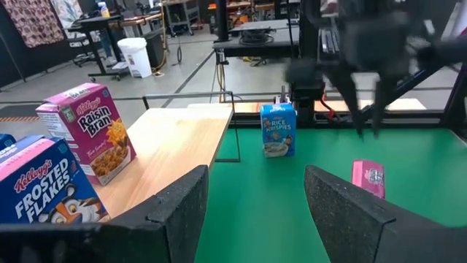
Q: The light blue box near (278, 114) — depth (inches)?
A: 20.1 inches.
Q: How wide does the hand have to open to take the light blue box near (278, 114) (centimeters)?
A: 7.5 centimeters.
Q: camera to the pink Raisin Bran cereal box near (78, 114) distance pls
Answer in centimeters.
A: 28.5 centimeters.
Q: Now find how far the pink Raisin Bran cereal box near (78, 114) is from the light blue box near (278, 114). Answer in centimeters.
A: 36.2 centimeters.
